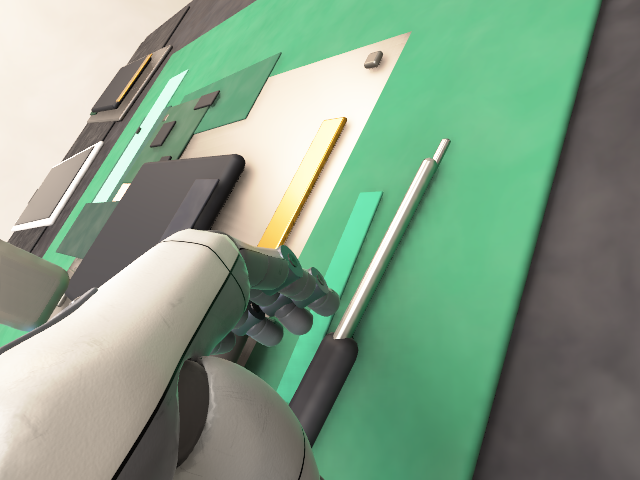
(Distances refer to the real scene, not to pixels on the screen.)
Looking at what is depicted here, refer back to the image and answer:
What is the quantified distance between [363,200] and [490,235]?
0.10 m

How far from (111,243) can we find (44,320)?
34.9cm

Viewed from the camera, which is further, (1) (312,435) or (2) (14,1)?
(2) (14,1)

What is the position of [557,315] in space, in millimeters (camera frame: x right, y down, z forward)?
(100, 32, 189)

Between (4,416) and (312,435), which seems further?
(312,435)

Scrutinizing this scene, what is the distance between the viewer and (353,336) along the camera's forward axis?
0.806ft

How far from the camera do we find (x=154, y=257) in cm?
11.8

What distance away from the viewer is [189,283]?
110mm

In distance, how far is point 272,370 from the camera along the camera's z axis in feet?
0.90

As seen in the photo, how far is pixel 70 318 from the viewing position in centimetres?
9.2

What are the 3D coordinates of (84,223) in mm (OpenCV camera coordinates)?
(-391, -27, 745)

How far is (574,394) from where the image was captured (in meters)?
0.17

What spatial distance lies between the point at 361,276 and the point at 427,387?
0.08m

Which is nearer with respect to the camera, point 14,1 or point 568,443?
point 568,443

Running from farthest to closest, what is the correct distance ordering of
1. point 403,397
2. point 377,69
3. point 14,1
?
point 14,1, point 377,69, point 403,397

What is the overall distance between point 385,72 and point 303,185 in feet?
0.37

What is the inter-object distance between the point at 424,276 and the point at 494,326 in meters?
0.05

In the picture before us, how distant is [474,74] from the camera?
288 mm

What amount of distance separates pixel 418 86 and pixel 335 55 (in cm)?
14.6

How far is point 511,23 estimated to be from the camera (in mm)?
289

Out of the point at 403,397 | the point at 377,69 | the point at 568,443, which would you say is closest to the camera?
the point at 568,443

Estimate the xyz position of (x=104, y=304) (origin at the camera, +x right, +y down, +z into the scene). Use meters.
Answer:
(-0.046, 0.014, 0.096)

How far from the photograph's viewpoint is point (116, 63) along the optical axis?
1.88 m
